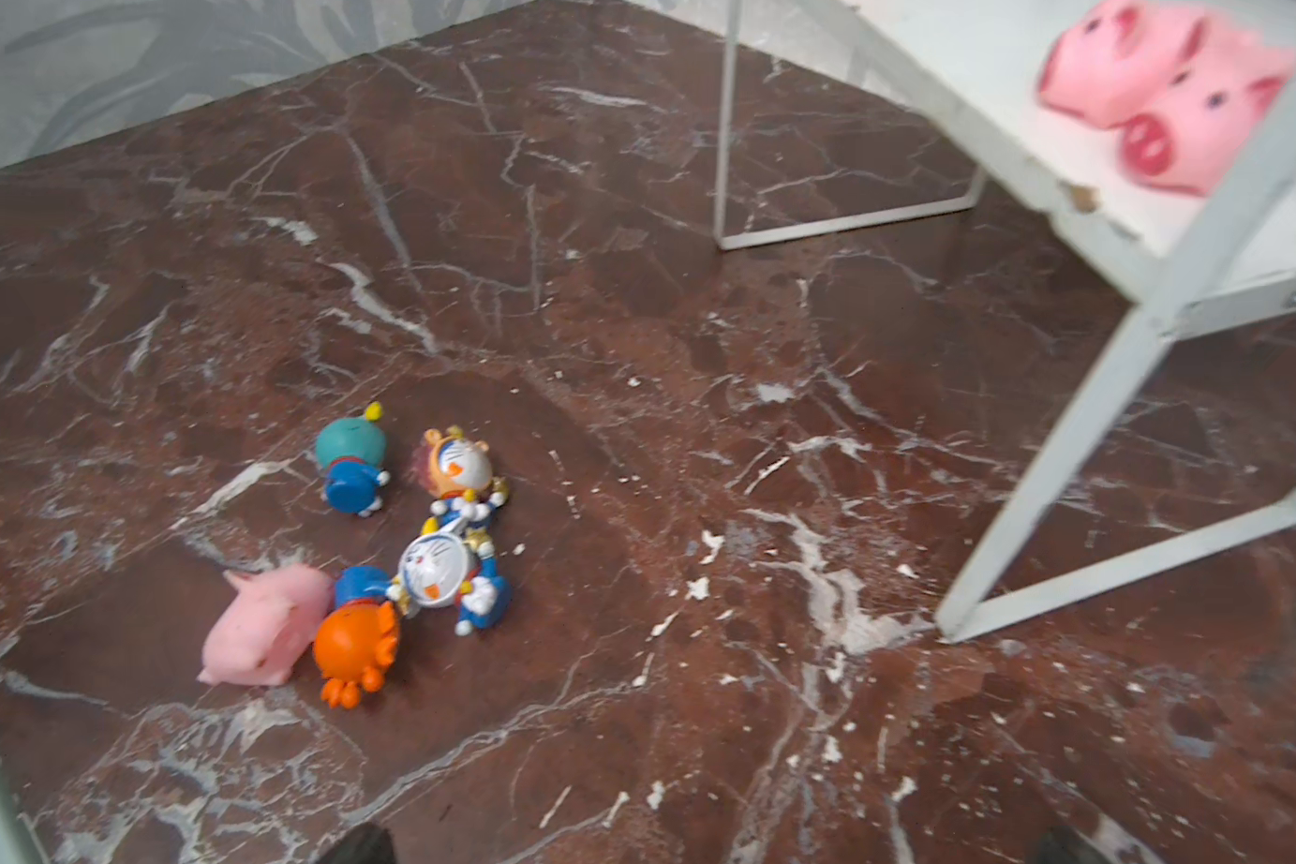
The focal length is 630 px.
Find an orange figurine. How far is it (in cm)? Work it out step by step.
Position in the image: (359, 634)
Opposite edges: (314, 654), (395, 654)
Span in the image = 395 - 314 = 81 px
True span: about 3.1 cm
Depth = focal length * true span / span in the image = 630 * 3.1 / 81 = 24.1 cm
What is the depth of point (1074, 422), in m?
0.176
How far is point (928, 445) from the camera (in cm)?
33.6
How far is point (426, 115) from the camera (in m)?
0.532
